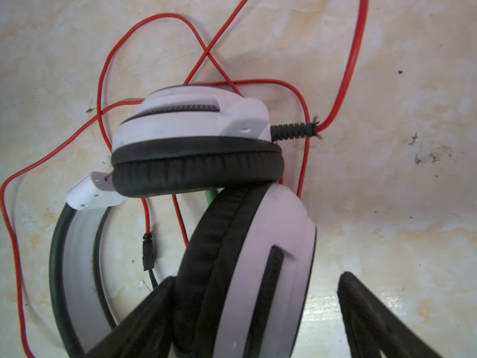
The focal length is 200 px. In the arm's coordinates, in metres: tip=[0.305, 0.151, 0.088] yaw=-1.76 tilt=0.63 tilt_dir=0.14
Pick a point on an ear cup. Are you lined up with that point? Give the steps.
Ear cup: at (217, 239)
Where the gripper would land if lowered straight down: (255, 284)
Error right in the picture ≈ -0.012 m
Error up in the picture ≈ 0.022 m
Picture right, in the arm's axes = (cos(yaw), sin(yaw)) = (cos(-1.76), sin(-1.76)) = (-0.188, -0.982)
Picture up, in the arm's axes = (-sin(yaw), cos(yaw)) = (0.982, -0.188)
Move = error right × picture right + error up × picture up = -0.012 × (-0.188, -0.982) + 0.022 × (0.982, -0.188) = (0.024, 0.008) m
Target = tip + move = (0.305, 0.151) + (0.024, 0.008) = (0.329, 0.159) m
Length of the move = √(0.024² + 0.008²) = 0.025 m
Lined up (within 0.02 m)? 0.025 ≥ 0.02, so no
